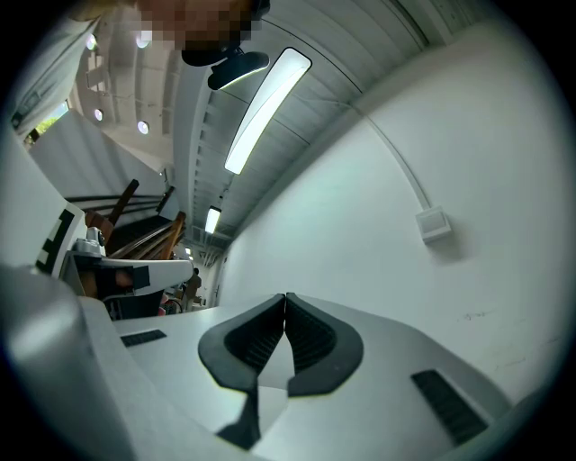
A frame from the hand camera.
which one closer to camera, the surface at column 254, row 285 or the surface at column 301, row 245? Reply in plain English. Comparing how far the surface at column 254, row 285 and the surface at column 301, row 245 are from the camera, the nearer is the surface at column 301, row 245.
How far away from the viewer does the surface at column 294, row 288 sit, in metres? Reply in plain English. The estimated depth of the surface at column 294, row 288 from the camera is 0.73 m.
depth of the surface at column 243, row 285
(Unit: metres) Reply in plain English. The picture puts the surface at column 243, row 285 at a depth of 1.47 m.
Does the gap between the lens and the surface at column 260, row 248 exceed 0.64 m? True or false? True
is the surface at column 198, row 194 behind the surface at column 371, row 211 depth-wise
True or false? True
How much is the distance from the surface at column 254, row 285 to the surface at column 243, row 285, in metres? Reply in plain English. A straight line from the surface at column 254, row 285 to the surface at column 243, row 285 would be 0.34 m long.
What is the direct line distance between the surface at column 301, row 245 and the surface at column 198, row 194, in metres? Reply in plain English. Between the surface at column 301, row 245 and the surface at column 198, row 194, the distance is 2.33 m.
